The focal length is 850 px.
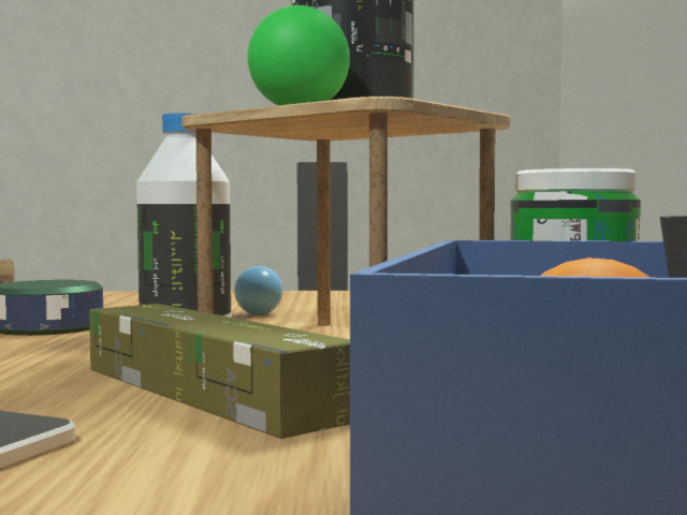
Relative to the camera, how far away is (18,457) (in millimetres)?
315

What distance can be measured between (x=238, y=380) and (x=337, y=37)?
0.791ft

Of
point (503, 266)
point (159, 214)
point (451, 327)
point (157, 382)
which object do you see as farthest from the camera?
point (159, 214)

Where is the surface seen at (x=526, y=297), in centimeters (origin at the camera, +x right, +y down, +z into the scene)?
(5.2, 1.1, 24.3)

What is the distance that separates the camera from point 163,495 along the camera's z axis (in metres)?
0.282

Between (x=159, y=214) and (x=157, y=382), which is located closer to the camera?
(x=157, y=382)

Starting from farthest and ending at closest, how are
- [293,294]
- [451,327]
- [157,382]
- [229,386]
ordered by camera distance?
[293,294], [157,382], [229,386], [451,327]

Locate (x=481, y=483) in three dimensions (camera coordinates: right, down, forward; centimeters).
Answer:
(4.0, 6.6, 24.9)

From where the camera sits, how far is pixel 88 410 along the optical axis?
0.400 meters

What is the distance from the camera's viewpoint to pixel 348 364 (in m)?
0.370

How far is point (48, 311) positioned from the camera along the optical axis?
630 mm

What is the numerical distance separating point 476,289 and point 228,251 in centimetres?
40.8

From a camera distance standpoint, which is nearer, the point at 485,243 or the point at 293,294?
the point at 485,243

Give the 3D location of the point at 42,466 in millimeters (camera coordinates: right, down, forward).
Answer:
(-111, 77, 314)

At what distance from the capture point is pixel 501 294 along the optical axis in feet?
0.803

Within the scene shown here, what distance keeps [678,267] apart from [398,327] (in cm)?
18.3

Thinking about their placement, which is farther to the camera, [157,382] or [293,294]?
[293,294]

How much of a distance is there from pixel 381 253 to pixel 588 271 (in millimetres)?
170

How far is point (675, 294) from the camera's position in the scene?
0.234 meters

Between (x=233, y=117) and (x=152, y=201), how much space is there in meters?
0.111

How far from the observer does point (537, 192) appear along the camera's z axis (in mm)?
560

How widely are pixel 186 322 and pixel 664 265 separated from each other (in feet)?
0.866

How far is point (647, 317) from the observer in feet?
0.774
